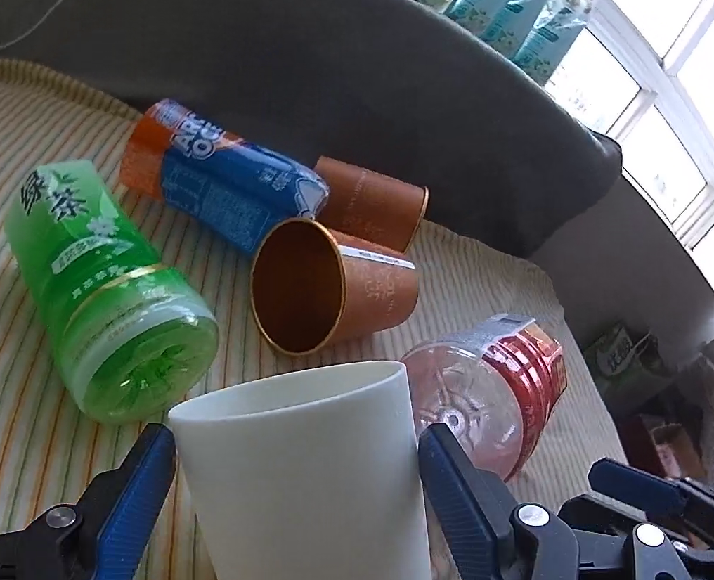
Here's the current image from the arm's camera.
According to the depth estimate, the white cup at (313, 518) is 0.092 m from the camera.
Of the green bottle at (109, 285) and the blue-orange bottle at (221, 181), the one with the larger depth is the blue-orange bottle.
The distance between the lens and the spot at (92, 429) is 0.148 m.
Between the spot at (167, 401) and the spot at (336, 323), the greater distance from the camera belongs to the spot at (336, 323).
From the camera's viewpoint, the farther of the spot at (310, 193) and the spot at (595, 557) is the spot at (310, 193).
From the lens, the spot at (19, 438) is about 0.125 m away.
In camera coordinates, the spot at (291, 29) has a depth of 0.341 m.
